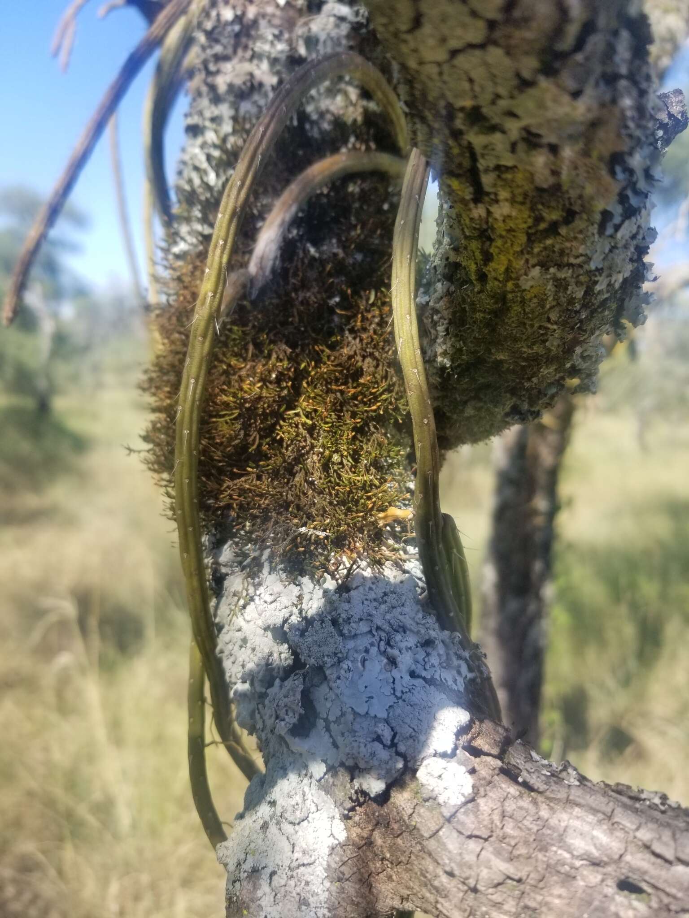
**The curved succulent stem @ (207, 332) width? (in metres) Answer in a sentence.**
The width across the curved succulent stem @ (207, 332) works out to 0.005 m.

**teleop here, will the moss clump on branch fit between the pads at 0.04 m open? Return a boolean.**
False

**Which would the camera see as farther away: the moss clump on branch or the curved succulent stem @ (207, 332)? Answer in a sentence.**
Comparing how far the moss clump on branch and the curved succulent stem @ (207, 332) are from the camera, the farther is the moss clump on branch.

